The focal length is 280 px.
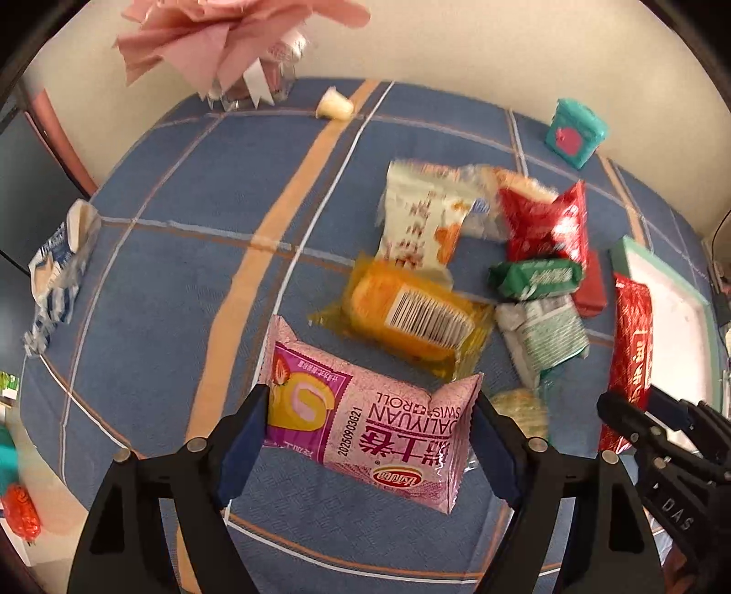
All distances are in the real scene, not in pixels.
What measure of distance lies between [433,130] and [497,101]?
22.3cm

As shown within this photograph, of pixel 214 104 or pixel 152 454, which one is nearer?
pixel 152 454

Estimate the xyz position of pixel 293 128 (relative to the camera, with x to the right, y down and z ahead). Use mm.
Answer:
(-88, -230, 285)

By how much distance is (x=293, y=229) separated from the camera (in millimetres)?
224

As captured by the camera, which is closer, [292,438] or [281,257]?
[292,438]

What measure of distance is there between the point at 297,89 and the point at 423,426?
0.489 metres

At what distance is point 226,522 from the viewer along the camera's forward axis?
0.140 m

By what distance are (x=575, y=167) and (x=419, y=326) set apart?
0.379 meters

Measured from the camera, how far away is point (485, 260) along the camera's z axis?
0.216 metres

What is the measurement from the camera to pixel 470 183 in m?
0.190

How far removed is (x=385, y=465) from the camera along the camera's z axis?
91 millimetres

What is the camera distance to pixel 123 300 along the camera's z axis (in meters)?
0.200

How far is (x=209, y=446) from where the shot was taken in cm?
6.8

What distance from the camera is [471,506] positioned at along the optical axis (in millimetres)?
149

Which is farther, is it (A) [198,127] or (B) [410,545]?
(A) [198,127]

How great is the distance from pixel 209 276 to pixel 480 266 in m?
0.224

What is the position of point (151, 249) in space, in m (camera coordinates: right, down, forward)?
(-0.216, -0.066, 0.220)

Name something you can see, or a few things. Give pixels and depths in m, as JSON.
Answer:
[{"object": "pink Swiss roll packet", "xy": [366, 411], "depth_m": 0.093}]
